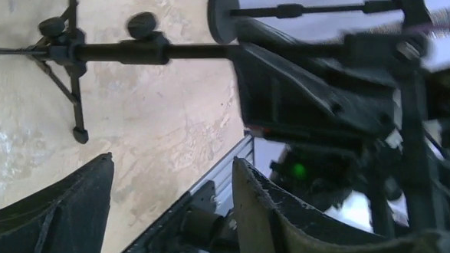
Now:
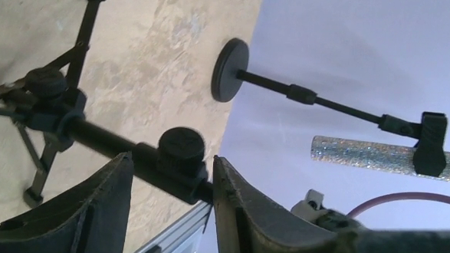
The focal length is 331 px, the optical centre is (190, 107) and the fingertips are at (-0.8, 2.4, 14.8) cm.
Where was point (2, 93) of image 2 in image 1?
[31, 48]
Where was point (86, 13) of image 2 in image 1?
out of view
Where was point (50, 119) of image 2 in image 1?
[62, 49]
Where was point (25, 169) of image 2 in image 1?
[66, 110]
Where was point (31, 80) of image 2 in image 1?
[40, 27]
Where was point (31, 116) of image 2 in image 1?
[49, 50]
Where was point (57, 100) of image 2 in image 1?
[63, 37]
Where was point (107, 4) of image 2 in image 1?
out of view
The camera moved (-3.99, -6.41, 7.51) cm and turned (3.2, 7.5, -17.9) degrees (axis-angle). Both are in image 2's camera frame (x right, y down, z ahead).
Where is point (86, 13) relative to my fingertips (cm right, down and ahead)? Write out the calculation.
Match in image 1: out of view, so can't triangulate
Estimated depth ≈ 25.4 cm
Right of the camera = (x - centre x) · depth / focal length = (86 - 190) · 25.4 / 331 = -8.0 cm
Down from the camera = (y - centre y) · depth / focal length = (13 - 107) · 25.4 / 331 = -7.2 cm
Offset = (right, down, depth) - fingertips = (-8.0, -7.2, 25.4) - (-0.8, 2.4, 14.8) = (-7.2, -9.6, 10.6) cm
Between the fingers? no
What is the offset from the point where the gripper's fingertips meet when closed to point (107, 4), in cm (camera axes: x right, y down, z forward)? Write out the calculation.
Match in image 1: out of view, so can't triangulate
Estimated depth ≈ 28.6 cm
Right of the camera = (x - centre x) · depth / focal length = (107 - 190) · 28.6 / 331 = -7.2 cm
Down from the camera = (y - centre y) · depth / focal length = (4 - 107) · 28.6 / 331 = -8.9 cm
Offset = (right, down, depth) - fingertips = (-7.2, -8.9, 28.6) - (-0.8, 2.4, 14.8) = (-6.4, -11.3, 13.8) cm
Between the fingers? no
